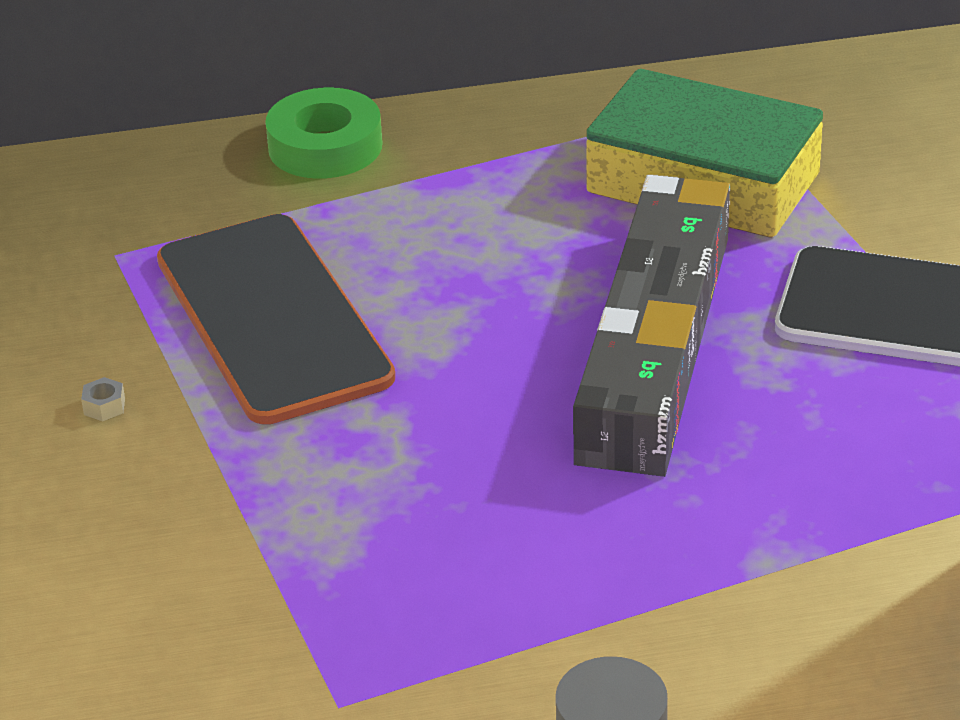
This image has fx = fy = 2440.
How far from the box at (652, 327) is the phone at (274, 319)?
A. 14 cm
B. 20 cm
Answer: B
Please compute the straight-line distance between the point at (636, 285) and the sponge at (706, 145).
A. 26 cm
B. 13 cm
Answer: B
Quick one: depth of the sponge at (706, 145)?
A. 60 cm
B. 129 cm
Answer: B
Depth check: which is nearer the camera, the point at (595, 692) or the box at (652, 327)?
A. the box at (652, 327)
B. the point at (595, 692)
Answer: B
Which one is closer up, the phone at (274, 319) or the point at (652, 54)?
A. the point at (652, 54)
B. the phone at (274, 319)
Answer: B
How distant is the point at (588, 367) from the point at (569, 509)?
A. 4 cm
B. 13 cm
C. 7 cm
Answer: C
